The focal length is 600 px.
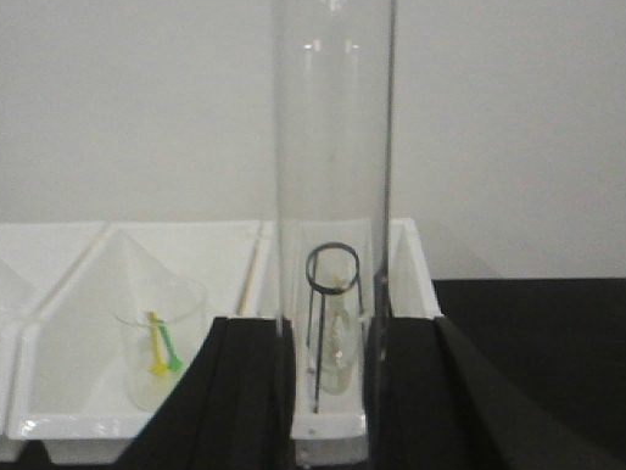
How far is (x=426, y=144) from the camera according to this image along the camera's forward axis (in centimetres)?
64.3

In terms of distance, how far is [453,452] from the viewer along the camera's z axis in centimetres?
8.0

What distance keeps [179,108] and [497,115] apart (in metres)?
0.334

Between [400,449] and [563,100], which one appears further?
[563,100]

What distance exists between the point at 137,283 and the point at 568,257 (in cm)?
48.4

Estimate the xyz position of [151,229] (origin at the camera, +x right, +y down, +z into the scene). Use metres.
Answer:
(-0.172, -0.006, 0.653)

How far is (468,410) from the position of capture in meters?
0.083

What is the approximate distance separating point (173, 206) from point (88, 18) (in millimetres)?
212

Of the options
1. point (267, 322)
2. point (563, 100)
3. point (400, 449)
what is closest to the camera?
point (400, 449)

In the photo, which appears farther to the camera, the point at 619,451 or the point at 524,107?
the point at 524,107

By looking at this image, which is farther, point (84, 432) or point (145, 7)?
point (145, 7)

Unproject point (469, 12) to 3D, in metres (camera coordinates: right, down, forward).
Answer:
(0.154, -0.219, 0.581)

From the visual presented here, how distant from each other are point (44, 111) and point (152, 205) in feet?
0.481

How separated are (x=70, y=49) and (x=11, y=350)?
30.7 centimetres

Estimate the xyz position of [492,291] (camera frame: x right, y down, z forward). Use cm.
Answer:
(20.9, 6.6, 70.4)

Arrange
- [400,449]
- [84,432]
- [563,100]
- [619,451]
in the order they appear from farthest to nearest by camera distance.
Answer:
[563,100]
[619,451]
[84,432]
[400,449]

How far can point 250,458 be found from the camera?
7.7 centimetres

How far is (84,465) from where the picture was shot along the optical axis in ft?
1.632

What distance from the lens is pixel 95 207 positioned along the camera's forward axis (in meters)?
0.689

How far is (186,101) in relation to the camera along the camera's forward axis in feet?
2.064

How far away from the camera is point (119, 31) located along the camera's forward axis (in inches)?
23.59

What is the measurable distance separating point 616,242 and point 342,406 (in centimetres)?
67.0

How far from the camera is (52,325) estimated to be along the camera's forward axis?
1.624 ft
